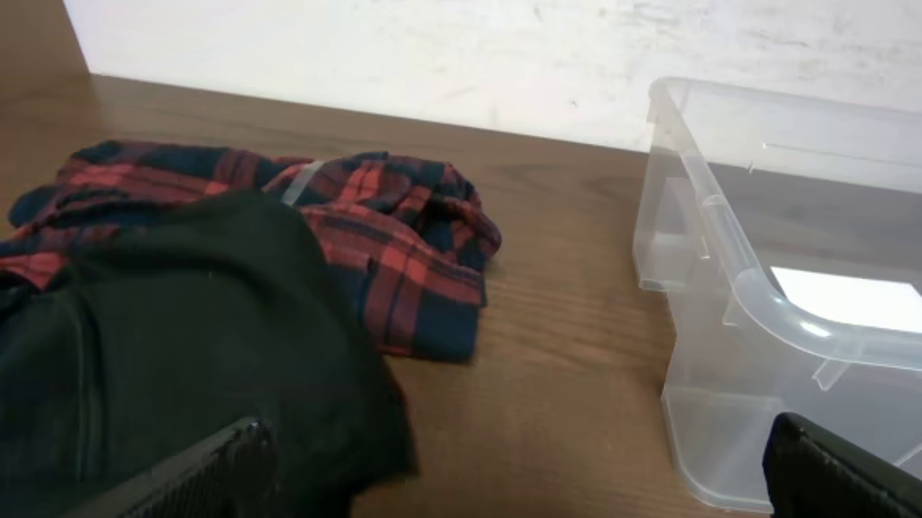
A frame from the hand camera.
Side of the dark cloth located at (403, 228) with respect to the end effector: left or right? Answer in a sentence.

For alignment with the dark cloth located at (403, 228), the direction of travel is left.

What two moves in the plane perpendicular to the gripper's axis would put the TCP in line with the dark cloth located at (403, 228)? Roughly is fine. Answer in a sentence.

Aligning the claw with the dark cloth located at (403, 228) in the gripper frame takes 6 cm left and 5 cm down.

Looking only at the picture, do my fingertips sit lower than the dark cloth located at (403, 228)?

Yes.

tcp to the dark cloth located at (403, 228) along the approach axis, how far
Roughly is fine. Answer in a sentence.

Ignoring sideways offset, the dark cloth located at (403, 228) is ahead of the fingertips along the tool axis by 22 cm.

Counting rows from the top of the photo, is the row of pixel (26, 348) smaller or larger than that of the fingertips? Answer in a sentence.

The row number is smaller for pixel (26, 348).

